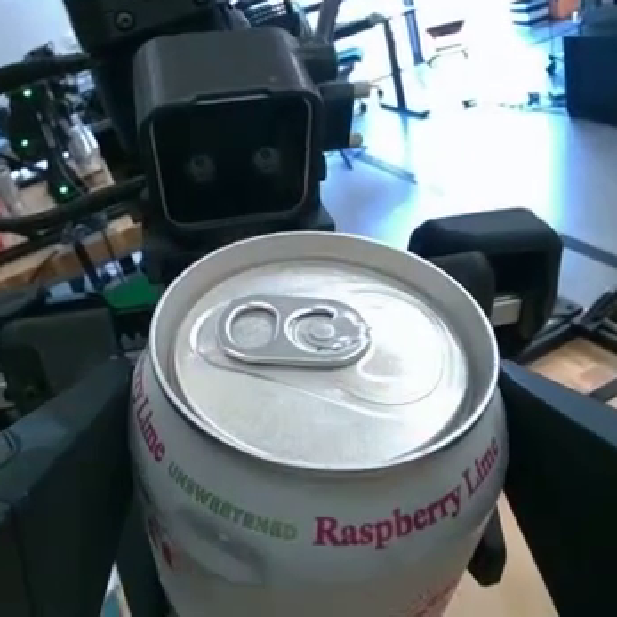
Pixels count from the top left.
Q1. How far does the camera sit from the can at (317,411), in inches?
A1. approximately 3.2 in

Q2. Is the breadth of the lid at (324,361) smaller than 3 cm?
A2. no

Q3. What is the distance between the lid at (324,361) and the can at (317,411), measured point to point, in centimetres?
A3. approximately 0.8 cm

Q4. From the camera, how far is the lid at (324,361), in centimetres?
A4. approximately 8.6 cm

